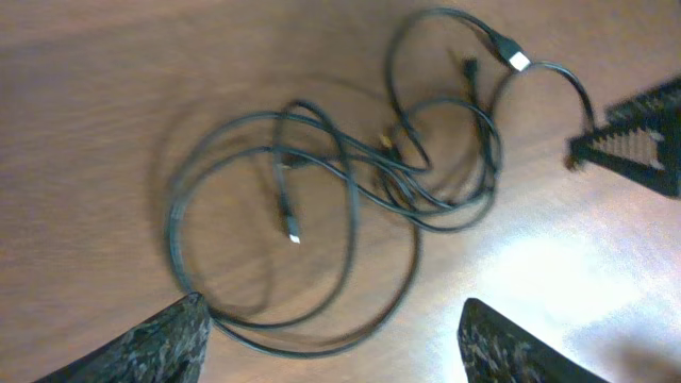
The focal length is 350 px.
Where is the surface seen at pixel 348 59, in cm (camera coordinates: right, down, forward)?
(0.8, -13.7, 35.4)

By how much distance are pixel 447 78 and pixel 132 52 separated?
312 millimetres

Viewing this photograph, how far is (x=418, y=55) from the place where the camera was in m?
0.372

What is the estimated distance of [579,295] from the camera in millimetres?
382

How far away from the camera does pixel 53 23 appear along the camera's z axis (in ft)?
0.978

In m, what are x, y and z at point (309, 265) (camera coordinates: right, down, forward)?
(-0.029, 0.068, 0.321)

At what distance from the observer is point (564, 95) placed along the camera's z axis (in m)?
0.409

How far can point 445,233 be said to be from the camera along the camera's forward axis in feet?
1.163

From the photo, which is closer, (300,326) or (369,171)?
(300,326)

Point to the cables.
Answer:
(410, 192)

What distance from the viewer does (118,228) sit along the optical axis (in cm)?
29.0

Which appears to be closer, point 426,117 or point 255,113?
point 255,113

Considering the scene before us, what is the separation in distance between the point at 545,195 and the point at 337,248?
24.5 centimetres

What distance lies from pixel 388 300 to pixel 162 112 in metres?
0.273

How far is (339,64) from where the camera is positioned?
351mm

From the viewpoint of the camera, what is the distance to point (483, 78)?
15.22 inches

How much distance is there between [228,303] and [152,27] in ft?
0.858
